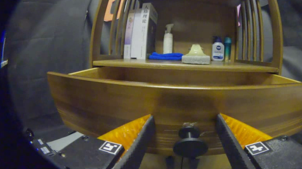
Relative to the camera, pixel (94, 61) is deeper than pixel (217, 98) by 0.211 meters.
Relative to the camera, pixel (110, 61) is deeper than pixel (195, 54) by 0.050 meters.
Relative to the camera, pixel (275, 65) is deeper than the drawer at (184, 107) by 0.092 meters.
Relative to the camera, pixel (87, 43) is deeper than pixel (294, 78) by 0.585 meters.
